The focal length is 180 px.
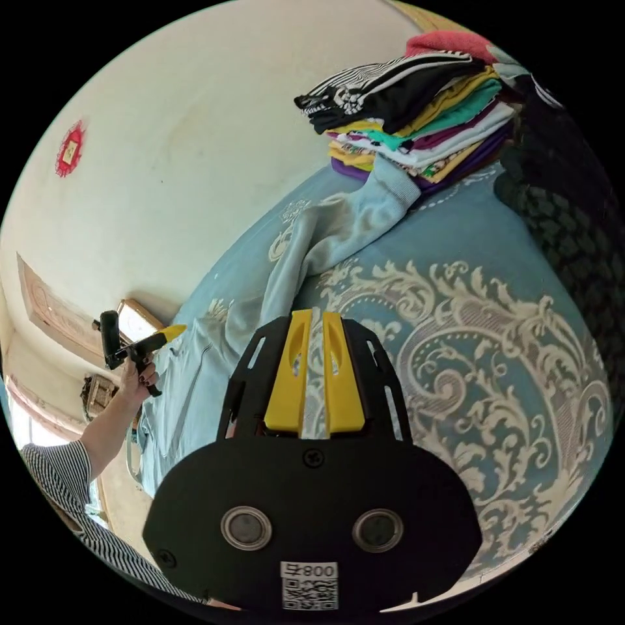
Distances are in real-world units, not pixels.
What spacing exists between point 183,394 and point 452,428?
636 millimetres

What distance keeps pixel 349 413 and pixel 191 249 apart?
955mm

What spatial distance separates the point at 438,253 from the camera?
19.7 cm

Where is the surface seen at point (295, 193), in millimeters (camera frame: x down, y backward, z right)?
(-477, -611, -63)

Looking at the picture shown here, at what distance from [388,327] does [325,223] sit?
0.817 ft

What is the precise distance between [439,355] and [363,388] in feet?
0.45

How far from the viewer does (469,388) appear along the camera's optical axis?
4.90 inches

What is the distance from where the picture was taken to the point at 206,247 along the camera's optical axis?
29.06 inches

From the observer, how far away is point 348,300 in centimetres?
25.3

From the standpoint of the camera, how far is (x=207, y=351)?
1.492 feet

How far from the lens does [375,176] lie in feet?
0.83

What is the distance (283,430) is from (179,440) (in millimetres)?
598

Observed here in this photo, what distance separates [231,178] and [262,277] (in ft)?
1.62

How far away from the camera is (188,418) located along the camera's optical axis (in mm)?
384

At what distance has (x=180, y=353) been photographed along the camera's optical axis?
0.60 meters

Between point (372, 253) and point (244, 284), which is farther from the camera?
point (244, 284)

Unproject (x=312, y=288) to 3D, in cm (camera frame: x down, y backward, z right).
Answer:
(-4.8, -31.0, 0.1)

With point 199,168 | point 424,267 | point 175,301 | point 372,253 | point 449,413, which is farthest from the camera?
point 175,301

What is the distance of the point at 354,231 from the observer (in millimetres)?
283

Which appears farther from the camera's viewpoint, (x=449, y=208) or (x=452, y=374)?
(x=449, y=208)

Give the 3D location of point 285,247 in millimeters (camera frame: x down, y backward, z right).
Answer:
(-177, -445, -68)

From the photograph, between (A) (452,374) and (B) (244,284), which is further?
(B) (244,284)

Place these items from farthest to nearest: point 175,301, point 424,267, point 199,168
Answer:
1. point 175,301
2. point 199,168
3. point 424,267
